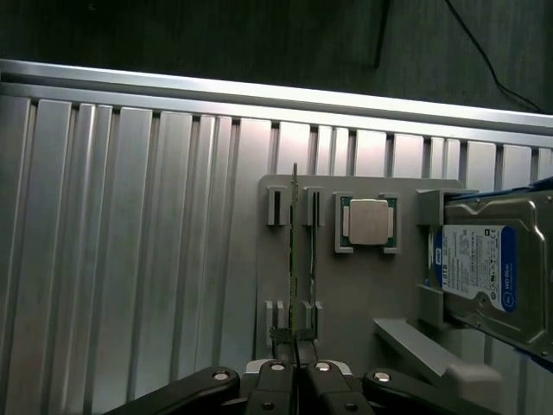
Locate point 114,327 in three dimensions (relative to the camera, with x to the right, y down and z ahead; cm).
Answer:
(-15.7, 11.2, 32.8)

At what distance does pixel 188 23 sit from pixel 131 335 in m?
1.172

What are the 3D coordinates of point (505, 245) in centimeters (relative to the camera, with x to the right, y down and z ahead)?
(15.8, 2.3, 23.2)

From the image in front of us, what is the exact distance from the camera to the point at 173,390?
0.297 feet

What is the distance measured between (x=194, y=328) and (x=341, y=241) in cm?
16.6

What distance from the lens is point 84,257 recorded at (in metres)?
0.329

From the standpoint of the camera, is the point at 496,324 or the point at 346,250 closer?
the point at 496,324

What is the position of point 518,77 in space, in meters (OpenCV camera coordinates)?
(0.924, -0.510, 1.278)

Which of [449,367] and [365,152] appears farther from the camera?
[365,152]

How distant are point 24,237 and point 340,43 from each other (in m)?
1.202

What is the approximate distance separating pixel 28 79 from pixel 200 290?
26.8 centimetres

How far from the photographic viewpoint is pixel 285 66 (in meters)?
1.204

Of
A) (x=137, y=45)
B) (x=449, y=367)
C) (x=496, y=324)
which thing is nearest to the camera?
(x=449, y=367)

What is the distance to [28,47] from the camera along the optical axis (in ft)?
3.771

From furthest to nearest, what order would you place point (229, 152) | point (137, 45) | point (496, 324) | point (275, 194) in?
point (137, 45) > point (229, 152) > point (275, 194) > point (496, 324)

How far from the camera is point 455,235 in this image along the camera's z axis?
11.35 inches

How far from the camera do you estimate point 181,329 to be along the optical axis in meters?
0.331

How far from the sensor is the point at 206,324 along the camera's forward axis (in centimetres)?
33.2

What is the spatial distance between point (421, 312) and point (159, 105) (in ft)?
1.086

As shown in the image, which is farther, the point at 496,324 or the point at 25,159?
the point at 25,159

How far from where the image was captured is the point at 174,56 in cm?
117.5

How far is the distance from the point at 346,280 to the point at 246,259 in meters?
0.100

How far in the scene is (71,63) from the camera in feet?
3.780
